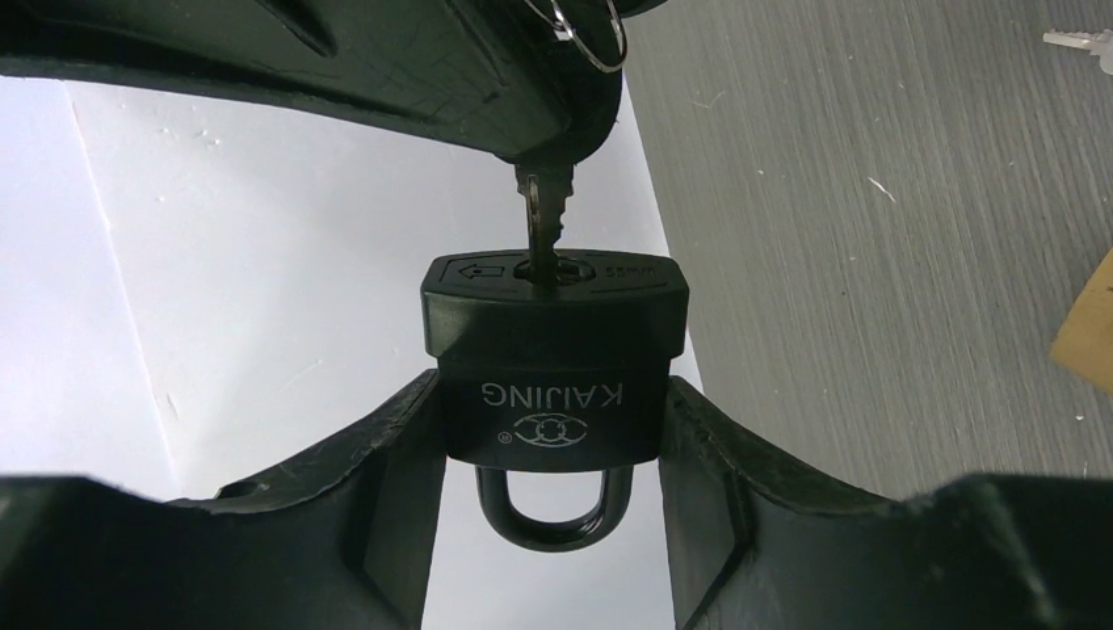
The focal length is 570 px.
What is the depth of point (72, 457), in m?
0.579
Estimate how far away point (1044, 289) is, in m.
0.275
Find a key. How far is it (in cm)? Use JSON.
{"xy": [1087, 42], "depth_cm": 23.3}
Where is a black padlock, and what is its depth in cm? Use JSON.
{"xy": [554, 355], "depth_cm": 11.8}
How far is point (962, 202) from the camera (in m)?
0.303
